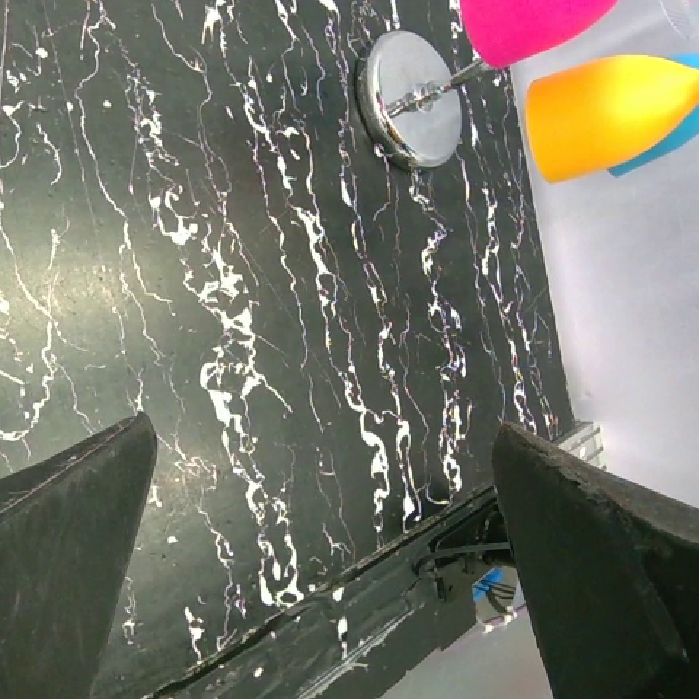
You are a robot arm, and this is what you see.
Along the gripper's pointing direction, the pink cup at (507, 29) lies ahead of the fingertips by 0.335 m.
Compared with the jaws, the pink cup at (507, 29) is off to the right.
